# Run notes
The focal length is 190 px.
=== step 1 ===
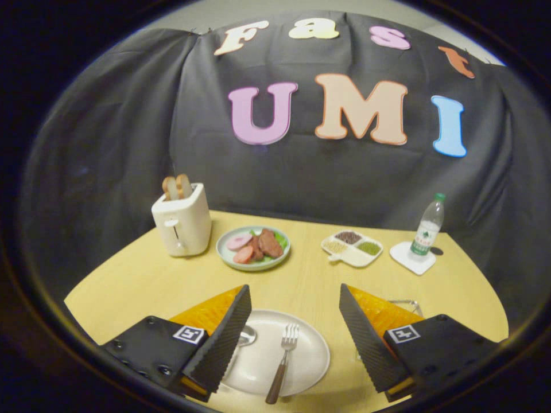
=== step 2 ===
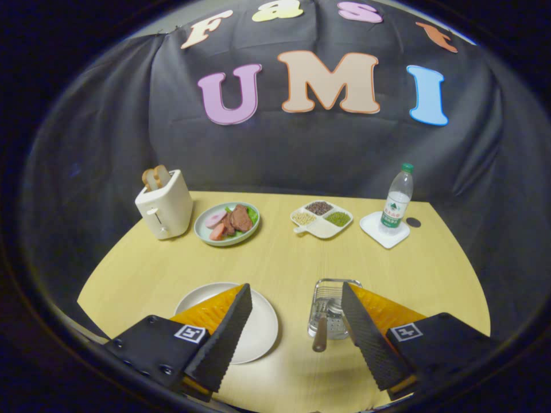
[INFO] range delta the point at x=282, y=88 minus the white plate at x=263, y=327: 12 inches
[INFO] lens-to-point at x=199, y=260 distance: 18 inches
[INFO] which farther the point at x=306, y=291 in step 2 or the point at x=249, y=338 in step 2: the point at x=306, y=291 in step 2
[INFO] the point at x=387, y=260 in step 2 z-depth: 15 inches
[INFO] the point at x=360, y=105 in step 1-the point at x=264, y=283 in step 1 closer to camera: the point at x=264, y=283 in step 1
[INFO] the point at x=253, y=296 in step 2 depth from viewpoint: 13 inches
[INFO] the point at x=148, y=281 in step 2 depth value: 15 inches
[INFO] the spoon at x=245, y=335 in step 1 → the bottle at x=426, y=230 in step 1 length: 20 inches
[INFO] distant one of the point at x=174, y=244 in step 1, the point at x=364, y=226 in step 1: the point at x=364, y=226 in step 1
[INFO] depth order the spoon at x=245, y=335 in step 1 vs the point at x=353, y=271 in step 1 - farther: the point at x=353, y=271 in step 1
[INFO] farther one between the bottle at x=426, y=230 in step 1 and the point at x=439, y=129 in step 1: the point at x=439, y=129 in step 1
